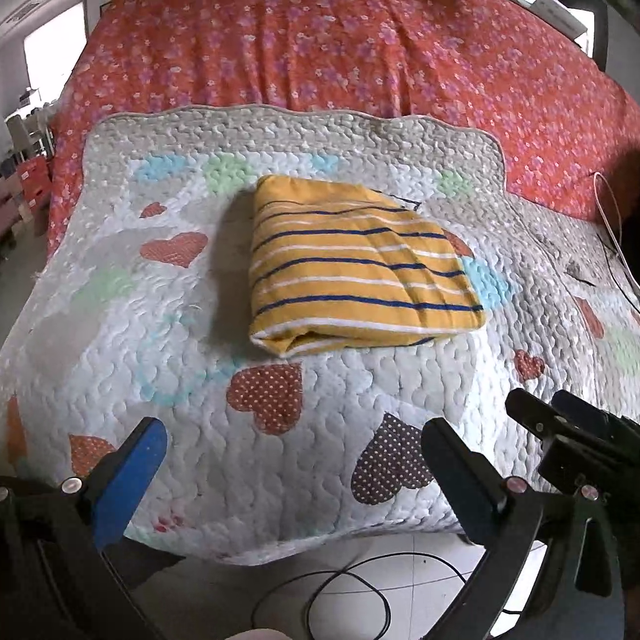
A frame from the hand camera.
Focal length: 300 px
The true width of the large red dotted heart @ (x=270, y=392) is 0.059 m.
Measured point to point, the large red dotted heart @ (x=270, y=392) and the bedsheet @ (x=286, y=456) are 0.052 m apart.
